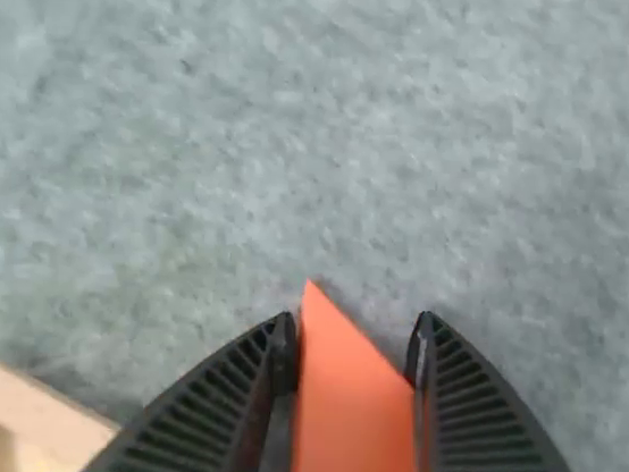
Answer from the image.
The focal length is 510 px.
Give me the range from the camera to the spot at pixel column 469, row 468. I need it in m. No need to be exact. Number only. 0.08
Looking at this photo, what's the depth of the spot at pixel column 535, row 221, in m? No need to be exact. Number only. 0.13
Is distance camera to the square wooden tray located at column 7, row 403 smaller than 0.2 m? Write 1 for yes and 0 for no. 1
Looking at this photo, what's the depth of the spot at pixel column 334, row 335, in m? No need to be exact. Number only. 0.11
